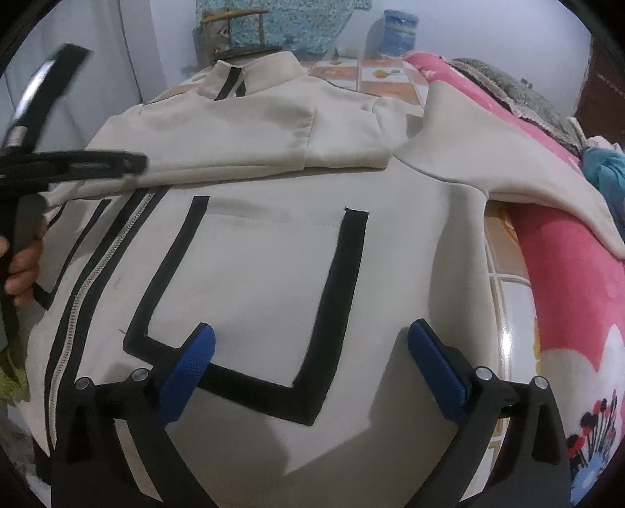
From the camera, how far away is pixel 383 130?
0.19 metres

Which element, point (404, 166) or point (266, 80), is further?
point (266, 80)

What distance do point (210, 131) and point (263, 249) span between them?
0.15 m

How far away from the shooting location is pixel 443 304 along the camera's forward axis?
0.11 meters

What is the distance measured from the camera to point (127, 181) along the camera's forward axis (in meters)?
0.17

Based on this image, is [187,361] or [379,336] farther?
[379,336]

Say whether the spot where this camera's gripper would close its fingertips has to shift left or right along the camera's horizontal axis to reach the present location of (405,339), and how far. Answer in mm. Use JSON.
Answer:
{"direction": "right", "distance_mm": 46}

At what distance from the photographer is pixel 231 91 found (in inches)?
10.58

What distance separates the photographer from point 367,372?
10.2cm

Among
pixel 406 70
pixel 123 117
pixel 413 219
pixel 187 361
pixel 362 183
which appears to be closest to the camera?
pixel 187 361

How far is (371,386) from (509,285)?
0.11m

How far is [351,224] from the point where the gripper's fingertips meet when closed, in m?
0.06

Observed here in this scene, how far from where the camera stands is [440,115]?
0.18 metres

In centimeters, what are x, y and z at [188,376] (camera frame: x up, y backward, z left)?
(-4.5, -7.6, 4.6)

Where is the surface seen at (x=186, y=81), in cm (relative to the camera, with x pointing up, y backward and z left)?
(40.5, -38.9, 28.1)

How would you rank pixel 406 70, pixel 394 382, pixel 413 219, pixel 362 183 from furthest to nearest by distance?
pixel 406 70 → pixel 362 183 → pixel 413 219 → pixel 394 382

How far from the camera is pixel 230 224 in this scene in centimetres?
14.8

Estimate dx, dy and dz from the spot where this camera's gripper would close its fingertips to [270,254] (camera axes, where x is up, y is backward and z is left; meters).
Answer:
(0.039, -0.005, 0.023)

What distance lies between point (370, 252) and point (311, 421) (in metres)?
0.09

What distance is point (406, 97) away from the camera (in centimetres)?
29.2

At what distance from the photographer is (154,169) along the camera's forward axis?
17.3 centimetres

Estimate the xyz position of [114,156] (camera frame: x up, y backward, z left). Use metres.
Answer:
(0.075, -0.123, 0.143)

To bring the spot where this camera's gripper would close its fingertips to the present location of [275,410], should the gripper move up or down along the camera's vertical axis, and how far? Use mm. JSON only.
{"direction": "down", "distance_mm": 31}

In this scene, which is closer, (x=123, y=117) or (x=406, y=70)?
(x=123, y=117)

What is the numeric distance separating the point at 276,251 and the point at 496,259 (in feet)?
0.46

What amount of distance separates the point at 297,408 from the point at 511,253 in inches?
6.47

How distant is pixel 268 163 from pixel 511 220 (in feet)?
0.65
